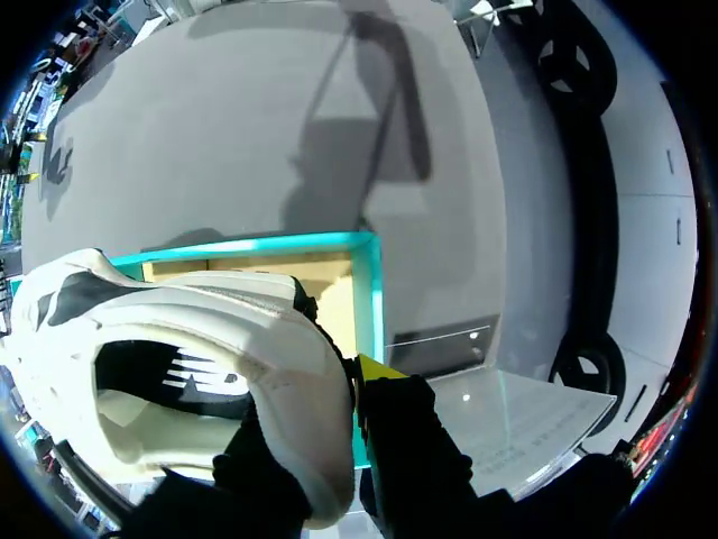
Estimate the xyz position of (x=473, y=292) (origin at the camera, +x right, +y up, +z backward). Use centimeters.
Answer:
(21.2, -4.1, -37.0)

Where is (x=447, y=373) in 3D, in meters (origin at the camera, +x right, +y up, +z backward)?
(0.179, -0.195, -0.387)

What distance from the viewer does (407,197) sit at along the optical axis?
1.093ft

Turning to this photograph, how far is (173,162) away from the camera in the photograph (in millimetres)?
279

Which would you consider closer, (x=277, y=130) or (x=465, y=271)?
(x=277, y=130)

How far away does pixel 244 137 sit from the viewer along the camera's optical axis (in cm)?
29.2

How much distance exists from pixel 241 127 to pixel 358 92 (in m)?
0.190

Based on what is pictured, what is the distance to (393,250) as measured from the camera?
1.121 feet

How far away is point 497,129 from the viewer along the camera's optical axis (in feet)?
1.098

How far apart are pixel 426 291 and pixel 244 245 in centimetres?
27.7

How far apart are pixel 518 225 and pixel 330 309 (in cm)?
37.4

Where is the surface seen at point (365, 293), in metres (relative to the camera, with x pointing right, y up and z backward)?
(0.014, -0.025, -0.242)

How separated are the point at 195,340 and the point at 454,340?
0.405 meters

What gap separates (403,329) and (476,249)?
0.180 metres

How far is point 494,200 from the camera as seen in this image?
0.353m

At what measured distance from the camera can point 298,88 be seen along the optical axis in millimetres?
289

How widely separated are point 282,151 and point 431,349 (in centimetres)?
39.5

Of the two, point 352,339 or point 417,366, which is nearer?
point 352,339

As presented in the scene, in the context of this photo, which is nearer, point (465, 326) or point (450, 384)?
point (450, 384)

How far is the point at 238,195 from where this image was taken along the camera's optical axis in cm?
30.4

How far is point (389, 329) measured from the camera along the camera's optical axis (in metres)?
0.359
